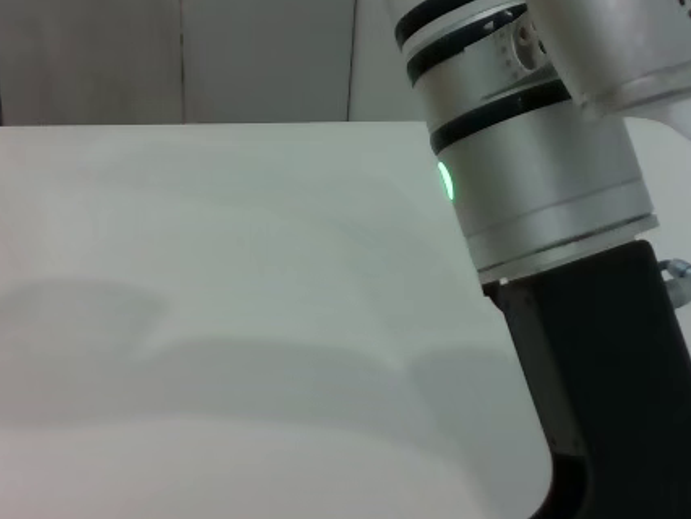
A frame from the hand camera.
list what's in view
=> A silver and black robot arm part with a small green light, a plain white surface, and grey panels behind it.
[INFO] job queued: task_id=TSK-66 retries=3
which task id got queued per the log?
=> The queued task id is TSK-66.
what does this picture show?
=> A close view of part of a metallic robot arm with a black section, over an empty white surface with soft shadows on it.
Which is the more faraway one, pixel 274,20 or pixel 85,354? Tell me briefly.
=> Depth comparison of pixel 274,20 and pixel 85,354: the farther is pixel 274,20.
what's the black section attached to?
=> It's attached to the silver cylindrical part, just below it.
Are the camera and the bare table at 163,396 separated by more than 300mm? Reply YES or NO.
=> YES
